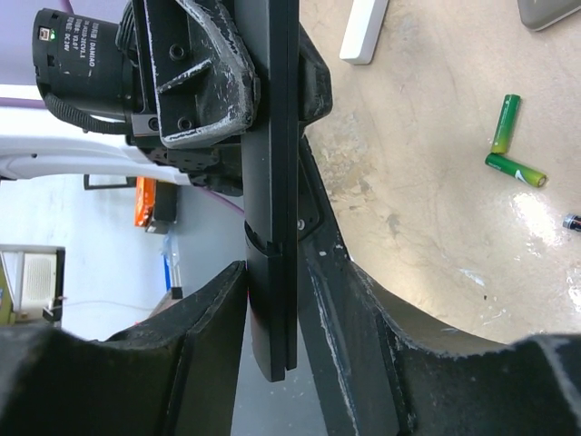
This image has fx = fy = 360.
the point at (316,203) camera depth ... 43.6 centimeters
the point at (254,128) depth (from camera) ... 10.8 centimeters
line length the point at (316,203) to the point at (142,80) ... 29.2 centimeters
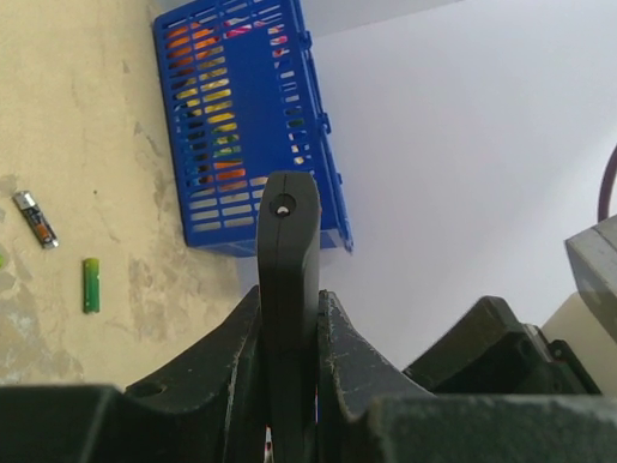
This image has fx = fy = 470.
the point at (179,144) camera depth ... 61.7 centimeters
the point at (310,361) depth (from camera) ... 11.1 centimeters
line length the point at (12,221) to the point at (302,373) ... 27.3 centimeters
